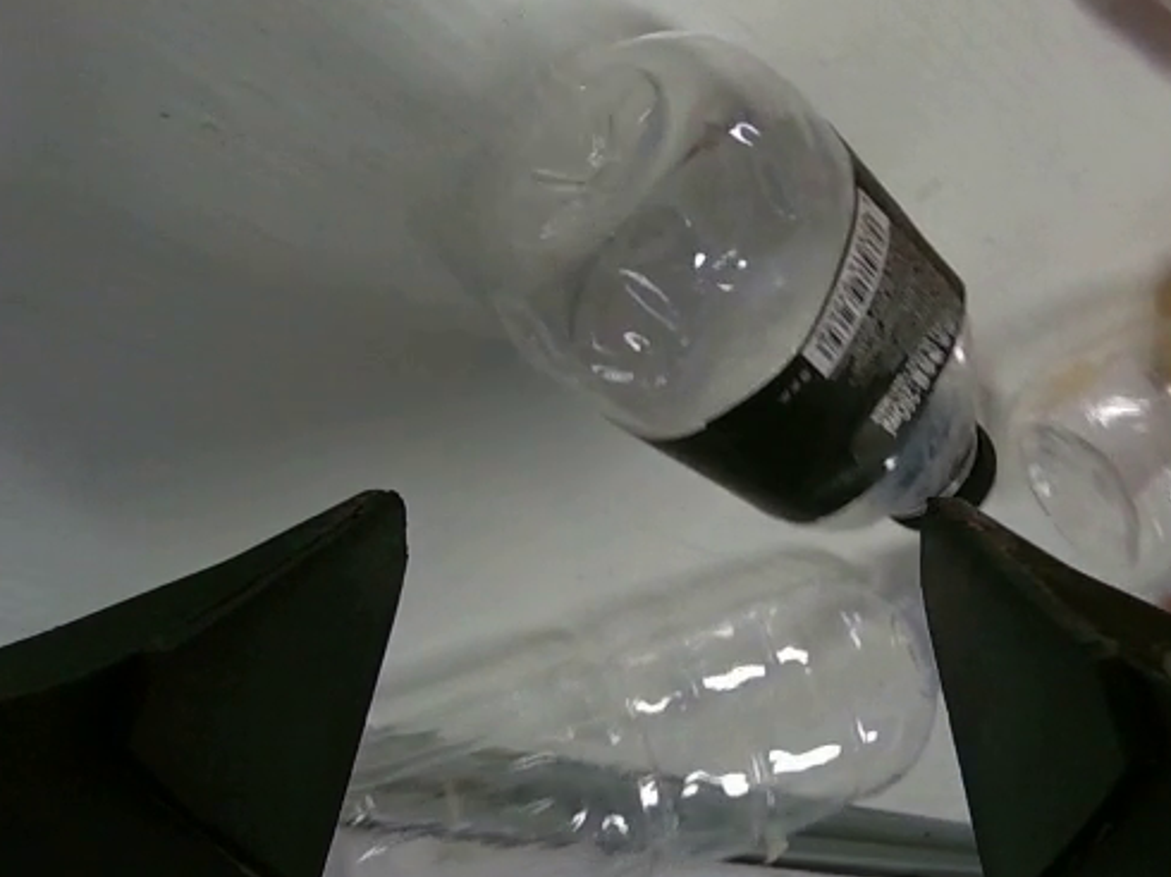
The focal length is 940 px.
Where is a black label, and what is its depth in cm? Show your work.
Location: (801, 448)
Edge pixels: (742, 495), (923, 240)
Size in the image = sqrt((923 - 742)^2 + (495 - 240)^2) = 313 px
Actual size ≈ 5.6 cm
Distance = focal length * actual size / size in the image = 940 * 5.6 / 313 = 16.8 cm
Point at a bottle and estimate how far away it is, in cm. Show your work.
Location: (691, 252)
Edge pixels: (651, 442), (855, 159)
Size in the image = sqrt((855 - 651)^2 + (442 - 159)^2) = 349 px
Actual size ≈ 5.7 cm
Distance = focal length * actual size / size in the image = 940 * 5.7 / 349 = 15.4 cm
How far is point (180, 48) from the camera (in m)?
0.14
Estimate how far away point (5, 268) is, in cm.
15.3
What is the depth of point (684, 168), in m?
0.14
